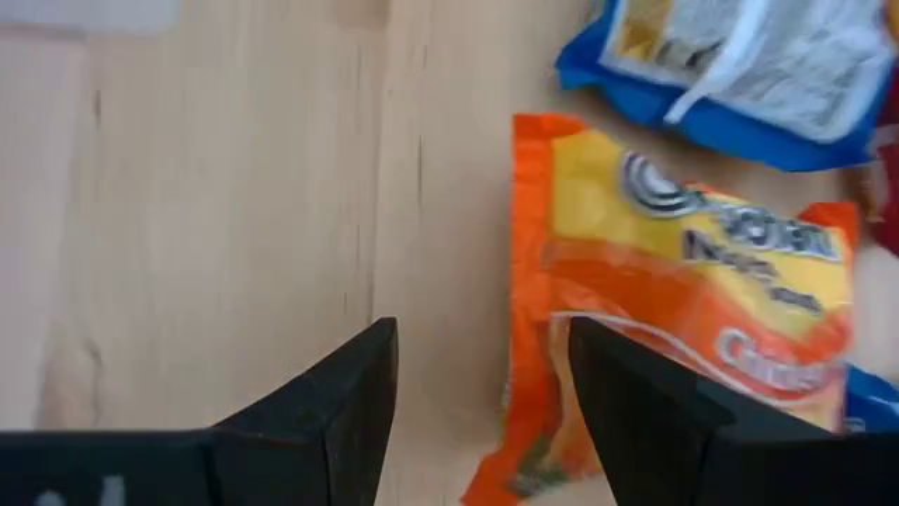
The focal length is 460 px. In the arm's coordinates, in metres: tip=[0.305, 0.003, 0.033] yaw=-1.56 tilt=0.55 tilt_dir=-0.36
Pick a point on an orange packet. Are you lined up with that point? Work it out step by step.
Orange packet: at (674, 304)
Where the gripper would land: (449, 331)
Offset right in the picture ≈ 0.047 m
Offset up in the picture ≈ 0.007 m
Picture right, in the arm's axes = (cos(yaw), sin(yaw)) = (cos(-1.56), sin(-1.56)) = (0.011, -1.000)
Picture up, in the arm's axes = (-sin(yaw), cos(yaw)) = (1.000, 0.011)
Move = offset right · picture right + offset up · picture up = 0.047 · (0.011, -1.000) + 0.007 · (1.000, 0.011) = (0.008, -0.047) m
Goal = tip + move = (0.305, 0.003) + (0.008, -0.047) = (0.313, -0.044) m
Distance to move = √(0.008² + (-0.047)²) = 0.048 m
Lined up (within 0.02 m)? 0.048 ≥ 0.02, so no
